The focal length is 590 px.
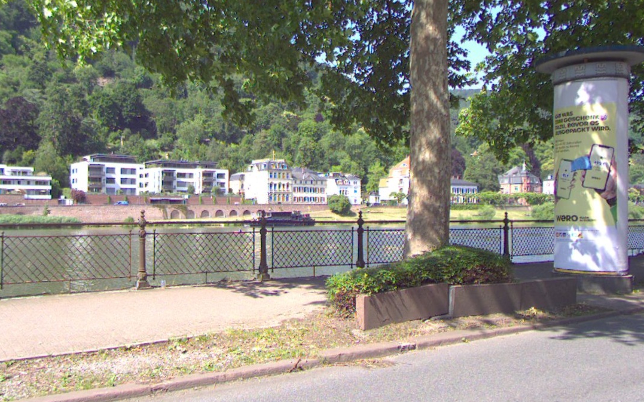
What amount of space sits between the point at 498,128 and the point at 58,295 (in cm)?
1842

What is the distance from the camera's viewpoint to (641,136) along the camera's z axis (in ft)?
77.0

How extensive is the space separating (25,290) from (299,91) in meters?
11.3

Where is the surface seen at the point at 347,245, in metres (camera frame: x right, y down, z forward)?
(0.50, 0.90, 12.75)

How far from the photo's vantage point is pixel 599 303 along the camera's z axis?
9970mm

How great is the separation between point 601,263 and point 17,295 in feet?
33.3

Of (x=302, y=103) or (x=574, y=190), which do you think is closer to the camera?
(x=574, y=190)

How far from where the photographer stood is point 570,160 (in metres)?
11.9

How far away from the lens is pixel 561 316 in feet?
29.9

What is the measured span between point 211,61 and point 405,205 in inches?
144

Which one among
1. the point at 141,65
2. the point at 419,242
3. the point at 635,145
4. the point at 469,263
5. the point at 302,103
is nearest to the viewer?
the point at 469,263

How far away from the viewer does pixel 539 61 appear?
12348mm

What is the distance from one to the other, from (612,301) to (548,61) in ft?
15.2

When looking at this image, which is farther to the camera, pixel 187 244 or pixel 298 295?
pixel 187 244

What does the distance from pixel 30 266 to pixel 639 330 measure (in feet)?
27.7

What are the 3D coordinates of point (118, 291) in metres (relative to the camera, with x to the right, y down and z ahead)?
(-3.17, 1.37, 8.84)

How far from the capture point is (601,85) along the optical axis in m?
11.7

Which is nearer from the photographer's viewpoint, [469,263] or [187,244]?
[469,263]

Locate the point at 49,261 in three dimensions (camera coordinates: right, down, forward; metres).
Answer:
(-4.24, 0.92, 8.68)

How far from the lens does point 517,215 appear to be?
16.5 m

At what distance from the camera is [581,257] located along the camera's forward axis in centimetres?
1176

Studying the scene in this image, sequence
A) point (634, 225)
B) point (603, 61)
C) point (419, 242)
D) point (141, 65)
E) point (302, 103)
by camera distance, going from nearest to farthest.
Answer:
1. point (419, 242)
2. point (141, 65)
3. point (603, 61)
4. point (302, 103)
5. point (634, 225)

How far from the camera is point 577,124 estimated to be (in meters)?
11.8
